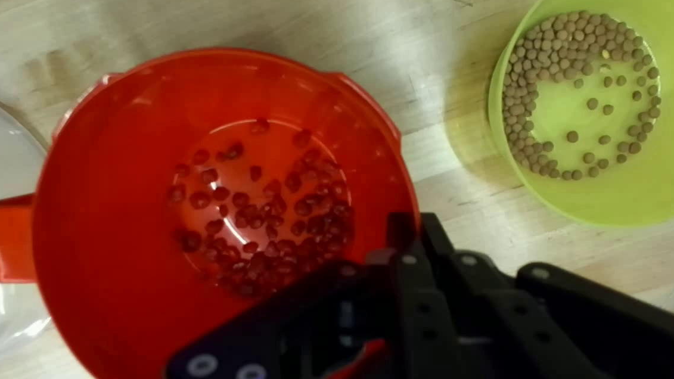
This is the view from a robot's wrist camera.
[INFO] the point at (217, 364) or the point at (499, 226) nearer camera: The point at (217, 364).
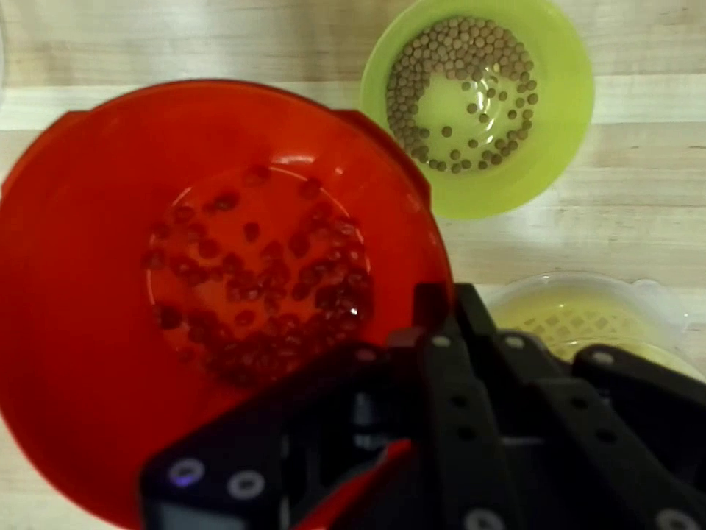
[INFO] the point at (609, 305) or the point at (79, 183) nearer camera: The point at (79, 183).
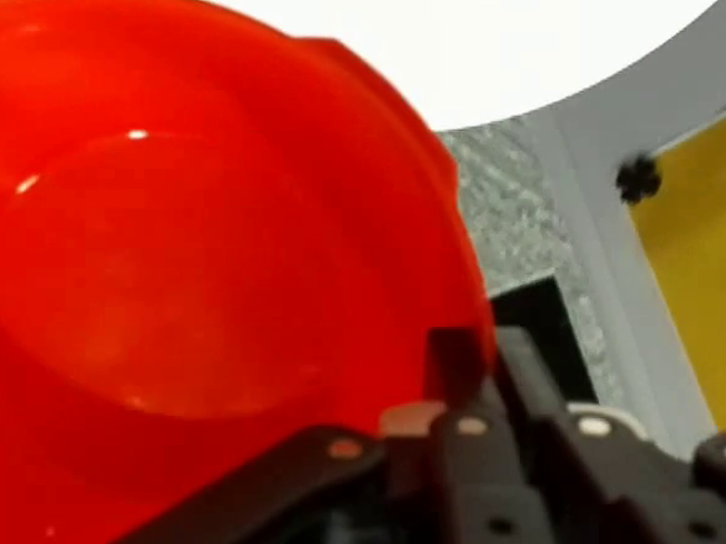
[INFO] the point at (411, 480) or the point at (600, 264) nearer camera: The point at (411, 480).
